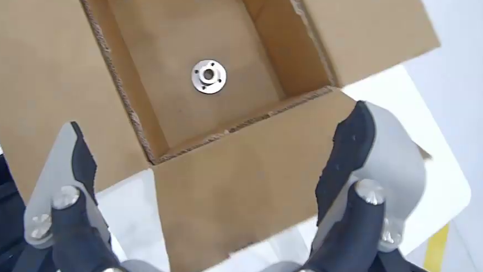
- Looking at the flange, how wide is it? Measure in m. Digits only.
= 0.058
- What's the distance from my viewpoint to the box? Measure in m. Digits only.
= 0.404
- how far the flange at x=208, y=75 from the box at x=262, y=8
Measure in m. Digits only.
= 0.137
